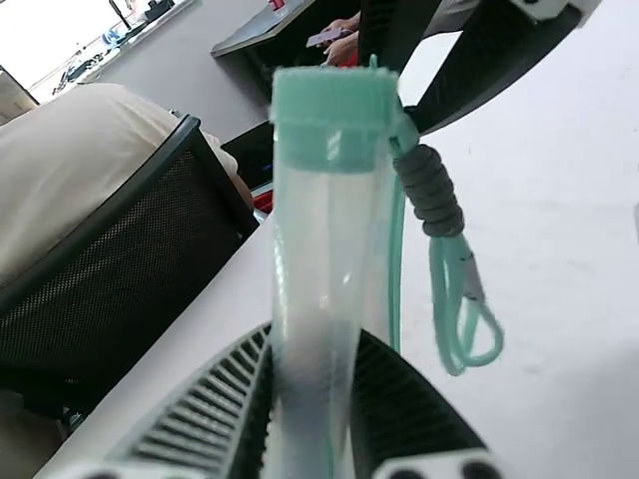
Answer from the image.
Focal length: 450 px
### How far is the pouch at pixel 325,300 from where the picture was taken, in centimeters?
10.6 cm

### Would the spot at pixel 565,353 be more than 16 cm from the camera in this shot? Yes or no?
Yes

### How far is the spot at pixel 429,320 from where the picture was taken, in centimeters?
37.6 cm

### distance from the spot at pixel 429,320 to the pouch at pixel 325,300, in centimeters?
28.9 cm

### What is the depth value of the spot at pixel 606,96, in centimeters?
45.0 cm

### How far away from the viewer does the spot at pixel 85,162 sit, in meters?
0.605 m

